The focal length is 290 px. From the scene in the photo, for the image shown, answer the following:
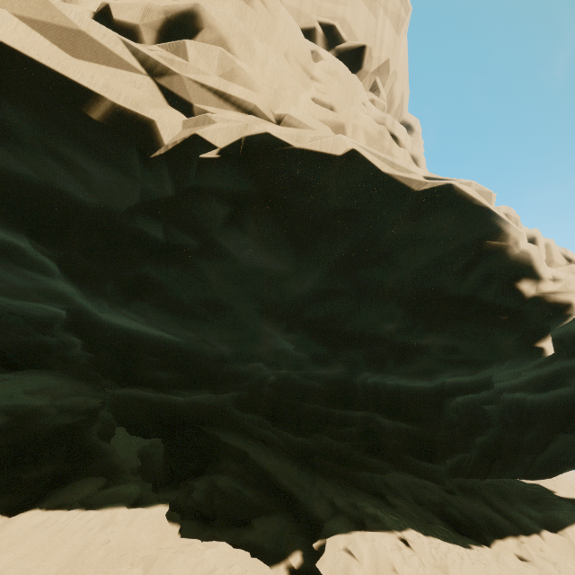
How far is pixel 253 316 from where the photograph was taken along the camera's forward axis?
706cm

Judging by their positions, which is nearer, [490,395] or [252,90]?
[252,90]

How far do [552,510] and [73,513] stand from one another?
18039mm

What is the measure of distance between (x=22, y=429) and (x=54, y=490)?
153 centimetres

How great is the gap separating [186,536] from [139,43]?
486 inches

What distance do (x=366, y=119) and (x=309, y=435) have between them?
34.7 feet

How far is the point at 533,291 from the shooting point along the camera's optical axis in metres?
6.02

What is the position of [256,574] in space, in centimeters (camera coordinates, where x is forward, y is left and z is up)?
(422, 46, -422)

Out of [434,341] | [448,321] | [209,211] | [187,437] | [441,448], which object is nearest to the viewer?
[209,211]

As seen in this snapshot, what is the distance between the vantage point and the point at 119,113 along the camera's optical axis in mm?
4234

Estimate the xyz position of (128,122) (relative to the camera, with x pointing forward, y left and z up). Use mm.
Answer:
(4305, 2374, 2468)

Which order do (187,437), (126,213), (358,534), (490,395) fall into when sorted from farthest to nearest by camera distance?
1. (187,437)
2. (490,395)
3. (358,534)
4. (126,213)

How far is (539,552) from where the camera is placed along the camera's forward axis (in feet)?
33.3

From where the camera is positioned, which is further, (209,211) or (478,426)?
(478,426)

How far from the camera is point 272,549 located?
810cm

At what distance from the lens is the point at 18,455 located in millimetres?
6078

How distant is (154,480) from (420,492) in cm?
1285

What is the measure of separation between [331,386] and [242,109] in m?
7.49

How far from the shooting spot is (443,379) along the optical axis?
8781mm

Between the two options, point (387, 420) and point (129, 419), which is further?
point (129, 419)

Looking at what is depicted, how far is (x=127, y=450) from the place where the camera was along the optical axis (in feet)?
99.1

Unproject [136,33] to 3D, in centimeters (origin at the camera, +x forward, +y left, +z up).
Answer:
(539, 284, 476)

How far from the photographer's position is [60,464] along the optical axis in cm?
672
